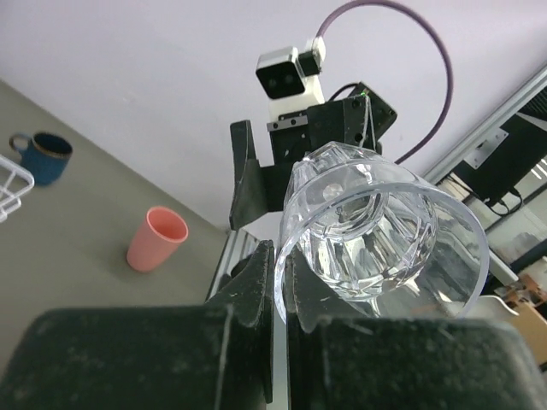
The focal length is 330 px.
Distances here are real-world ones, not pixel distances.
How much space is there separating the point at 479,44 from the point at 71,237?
0.877 m

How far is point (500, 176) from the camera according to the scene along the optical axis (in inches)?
34.15

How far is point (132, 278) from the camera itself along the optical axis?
1.897ft

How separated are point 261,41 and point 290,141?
47.1cm

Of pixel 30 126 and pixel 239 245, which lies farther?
pixel 239 245

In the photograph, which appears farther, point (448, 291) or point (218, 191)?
point (218, 191)

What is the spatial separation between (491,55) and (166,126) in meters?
0.747

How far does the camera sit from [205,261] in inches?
29.09

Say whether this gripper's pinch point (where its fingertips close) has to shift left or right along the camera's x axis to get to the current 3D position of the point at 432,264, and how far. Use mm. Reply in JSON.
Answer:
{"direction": "right", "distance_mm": 77}

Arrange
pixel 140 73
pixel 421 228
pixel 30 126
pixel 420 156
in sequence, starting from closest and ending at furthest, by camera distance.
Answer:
pixel 421 228
pixel 30 126
pixel 140 73
pixel 420 156

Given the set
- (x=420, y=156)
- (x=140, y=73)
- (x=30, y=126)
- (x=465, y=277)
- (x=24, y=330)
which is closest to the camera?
(x=465, y=277)

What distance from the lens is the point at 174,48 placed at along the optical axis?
2.405 ft

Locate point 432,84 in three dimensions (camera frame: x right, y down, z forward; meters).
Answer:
(0.343, -0.267, 0.734)

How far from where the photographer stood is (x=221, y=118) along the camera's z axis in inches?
31.42

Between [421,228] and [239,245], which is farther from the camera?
[239,245]

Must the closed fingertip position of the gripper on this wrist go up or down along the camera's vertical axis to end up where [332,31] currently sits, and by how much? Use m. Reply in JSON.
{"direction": "up", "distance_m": 0.384}

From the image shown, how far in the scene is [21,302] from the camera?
43.3cm

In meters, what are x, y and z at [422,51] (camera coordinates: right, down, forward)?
(0.308, -0.328, 0.704)

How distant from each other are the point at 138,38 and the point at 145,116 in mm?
172

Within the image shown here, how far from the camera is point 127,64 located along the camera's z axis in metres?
0.752

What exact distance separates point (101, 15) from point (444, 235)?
83.2 cm

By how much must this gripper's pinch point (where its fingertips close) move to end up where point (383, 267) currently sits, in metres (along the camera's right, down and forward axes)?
(0.056, 0.014, 0.029)

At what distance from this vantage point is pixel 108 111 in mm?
801

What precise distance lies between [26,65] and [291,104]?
755 mm

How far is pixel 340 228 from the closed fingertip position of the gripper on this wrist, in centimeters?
5.4

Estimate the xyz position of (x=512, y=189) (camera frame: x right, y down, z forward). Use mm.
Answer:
(612, -43, 861)

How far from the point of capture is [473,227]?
0.440ft
